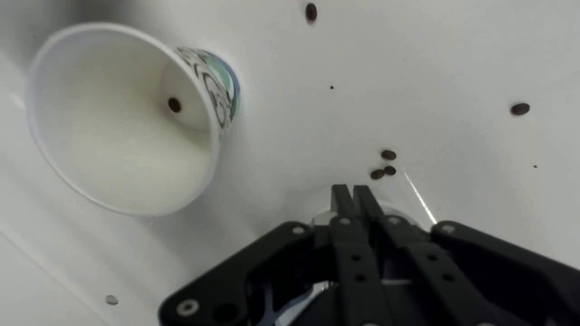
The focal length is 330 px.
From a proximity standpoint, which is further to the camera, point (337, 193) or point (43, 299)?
point (43, 299)

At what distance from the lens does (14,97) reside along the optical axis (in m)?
0.275

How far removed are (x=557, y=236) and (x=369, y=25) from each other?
0.231 m

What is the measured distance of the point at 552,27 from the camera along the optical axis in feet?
0.716

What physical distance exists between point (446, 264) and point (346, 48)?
0.179m

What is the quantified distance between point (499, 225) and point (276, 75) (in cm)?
21.9

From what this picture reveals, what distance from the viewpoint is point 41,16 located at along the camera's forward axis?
248mm

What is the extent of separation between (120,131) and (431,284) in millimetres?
168

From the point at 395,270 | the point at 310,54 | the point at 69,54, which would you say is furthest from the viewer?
the point at 310,54

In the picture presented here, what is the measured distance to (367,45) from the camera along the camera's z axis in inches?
9.18

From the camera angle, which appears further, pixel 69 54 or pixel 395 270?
pixel 69 54

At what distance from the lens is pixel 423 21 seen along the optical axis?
0.224 m

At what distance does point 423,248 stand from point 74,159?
170 millimetres

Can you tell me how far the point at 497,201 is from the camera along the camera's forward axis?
267mm

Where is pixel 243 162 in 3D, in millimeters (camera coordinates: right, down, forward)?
(-40, -2, 276)

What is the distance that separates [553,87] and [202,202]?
0.282m

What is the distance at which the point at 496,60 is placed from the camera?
0.750 feet

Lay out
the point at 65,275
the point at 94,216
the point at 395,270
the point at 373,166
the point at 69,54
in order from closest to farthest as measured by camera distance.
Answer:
1. the point at 395,270
2. the point at 69,54
3. the point at 373,166
4. the point at 94,216
5. the point at 65,275

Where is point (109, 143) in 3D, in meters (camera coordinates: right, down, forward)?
(-0.096, -0.011, 0.176)

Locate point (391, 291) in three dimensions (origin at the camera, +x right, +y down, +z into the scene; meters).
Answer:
(0.028, 0.035, 0.093)

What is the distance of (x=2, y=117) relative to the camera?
0.282 m

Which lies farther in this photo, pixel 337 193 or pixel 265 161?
pixel 265 161

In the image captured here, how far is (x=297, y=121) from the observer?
0.259 m
